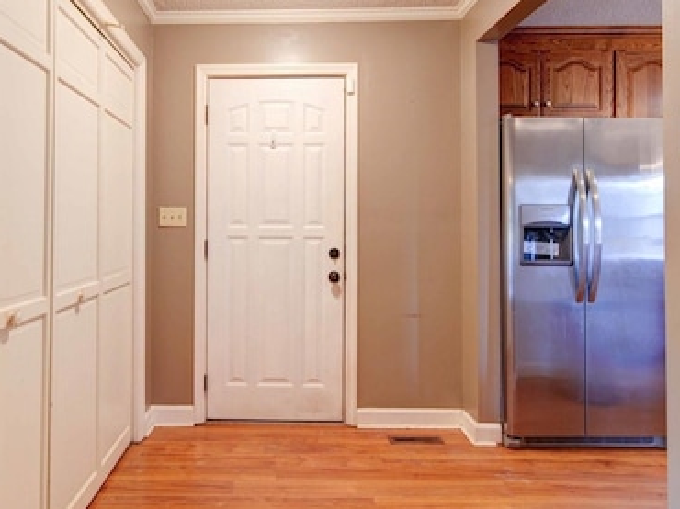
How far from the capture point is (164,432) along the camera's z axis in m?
2.61

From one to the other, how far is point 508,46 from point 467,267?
1500mm

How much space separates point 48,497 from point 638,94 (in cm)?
388

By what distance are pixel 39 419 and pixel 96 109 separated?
3.94 ft

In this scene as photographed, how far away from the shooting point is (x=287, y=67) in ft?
8.79

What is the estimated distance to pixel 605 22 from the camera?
3157 millimetres

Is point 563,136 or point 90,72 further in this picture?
point 563,136

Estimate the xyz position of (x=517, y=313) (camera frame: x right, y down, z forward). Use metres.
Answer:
(0.90, 0.30, 2.71)

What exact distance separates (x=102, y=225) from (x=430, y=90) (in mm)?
2022

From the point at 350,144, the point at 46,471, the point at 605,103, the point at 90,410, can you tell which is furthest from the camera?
the point at 605,103

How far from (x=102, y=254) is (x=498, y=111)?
2.36 m

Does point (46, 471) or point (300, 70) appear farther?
point (300, 70)

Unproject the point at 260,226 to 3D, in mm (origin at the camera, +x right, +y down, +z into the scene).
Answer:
(-508, -175, 2763)

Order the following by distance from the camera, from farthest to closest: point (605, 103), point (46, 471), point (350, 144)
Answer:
1. point (605, 103)
2. point (350, 144)
3. point (46, 471)

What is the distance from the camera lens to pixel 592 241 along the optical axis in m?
2.66

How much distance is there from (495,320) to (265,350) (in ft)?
4.29

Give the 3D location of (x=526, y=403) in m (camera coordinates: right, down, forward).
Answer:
(0.94, 0.77, 2.75)

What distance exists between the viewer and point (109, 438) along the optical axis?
2.06 m

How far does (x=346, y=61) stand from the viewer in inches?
108

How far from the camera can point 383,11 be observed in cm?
272

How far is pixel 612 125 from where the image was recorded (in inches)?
105

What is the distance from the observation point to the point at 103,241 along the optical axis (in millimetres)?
1896
